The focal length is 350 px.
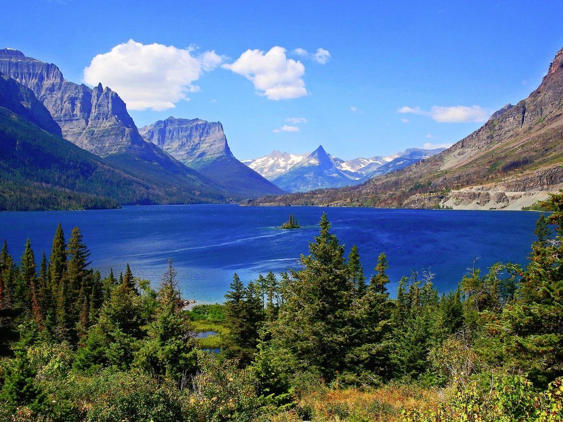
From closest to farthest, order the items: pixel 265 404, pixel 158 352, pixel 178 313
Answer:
1. pixel 265 404
2. pixel 158 352
3. pixel 178 313

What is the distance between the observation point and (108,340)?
3718cm

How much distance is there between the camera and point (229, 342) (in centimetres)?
3967

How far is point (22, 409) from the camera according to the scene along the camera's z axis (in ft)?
43.3

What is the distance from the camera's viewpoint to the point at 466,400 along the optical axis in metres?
11.7

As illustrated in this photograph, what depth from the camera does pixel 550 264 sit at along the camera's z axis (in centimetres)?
1759

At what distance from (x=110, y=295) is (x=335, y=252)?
42.3 meters

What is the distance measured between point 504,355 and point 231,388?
13581 mm

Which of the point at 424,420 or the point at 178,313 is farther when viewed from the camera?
the point at 178,313

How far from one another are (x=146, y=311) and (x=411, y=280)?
56915mm

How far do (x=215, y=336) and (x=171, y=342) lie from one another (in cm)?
3903

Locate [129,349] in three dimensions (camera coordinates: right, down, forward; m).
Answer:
(-14.66, 13.32, 33.45)

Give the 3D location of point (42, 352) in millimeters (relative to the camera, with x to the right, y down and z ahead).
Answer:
(-16771, 9899, 24128)

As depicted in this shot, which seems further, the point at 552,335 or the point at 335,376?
the point at 335,376

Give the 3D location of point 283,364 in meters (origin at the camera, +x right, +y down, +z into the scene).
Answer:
(0.14, 11.76, 27.05)

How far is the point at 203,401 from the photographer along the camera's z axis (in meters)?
16.0

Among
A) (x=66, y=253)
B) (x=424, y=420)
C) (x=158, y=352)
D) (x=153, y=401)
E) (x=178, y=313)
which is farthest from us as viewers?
(x=66, y=253)

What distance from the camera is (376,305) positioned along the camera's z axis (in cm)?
3842

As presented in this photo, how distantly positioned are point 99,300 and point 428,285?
56.3m

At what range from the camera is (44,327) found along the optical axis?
5016 cm

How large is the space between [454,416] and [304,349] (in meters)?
17.6

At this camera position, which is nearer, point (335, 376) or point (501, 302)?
point (335, 376)

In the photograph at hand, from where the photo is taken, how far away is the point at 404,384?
87.5 ft
